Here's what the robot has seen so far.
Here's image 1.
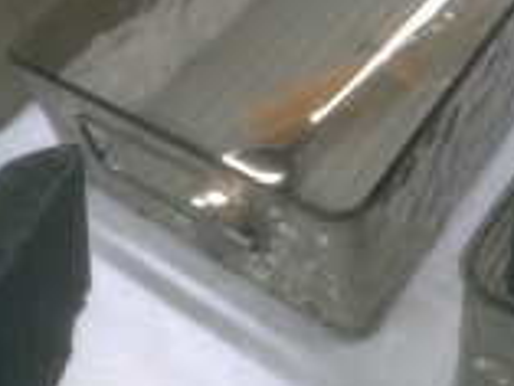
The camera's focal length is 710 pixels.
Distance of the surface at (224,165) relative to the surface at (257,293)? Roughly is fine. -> ~8 centimetres
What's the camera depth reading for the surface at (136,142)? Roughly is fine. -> ~23 centimetres
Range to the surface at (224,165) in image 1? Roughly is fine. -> ~21 centimetres
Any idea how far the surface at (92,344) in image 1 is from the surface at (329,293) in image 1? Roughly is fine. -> ~9 centimetres
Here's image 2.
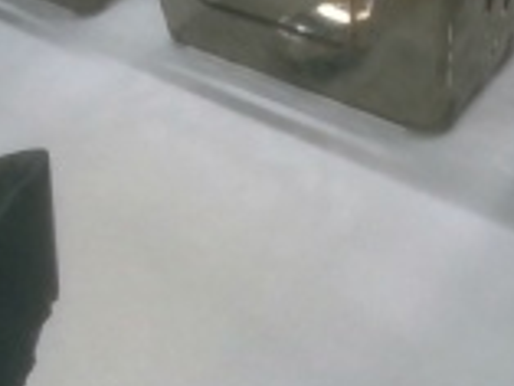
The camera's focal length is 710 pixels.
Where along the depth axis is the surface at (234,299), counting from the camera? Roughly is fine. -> ~23 centimetres
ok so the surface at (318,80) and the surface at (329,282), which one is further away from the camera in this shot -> the surface at (318,80)
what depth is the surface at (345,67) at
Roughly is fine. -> ~27 centimetres
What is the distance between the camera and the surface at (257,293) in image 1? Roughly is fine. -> ~27 centimetres
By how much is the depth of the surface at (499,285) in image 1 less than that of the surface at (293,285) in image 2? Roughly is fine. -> 4 centimetres
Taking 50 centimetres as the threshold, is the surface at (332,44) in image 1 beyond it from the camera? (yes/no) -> no
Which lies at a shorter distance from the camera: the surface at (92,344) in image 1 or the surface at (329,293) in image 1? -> the surface at (329,293) in image 1
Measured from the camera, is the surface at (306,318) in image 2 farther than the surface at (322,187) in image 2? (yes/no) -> no
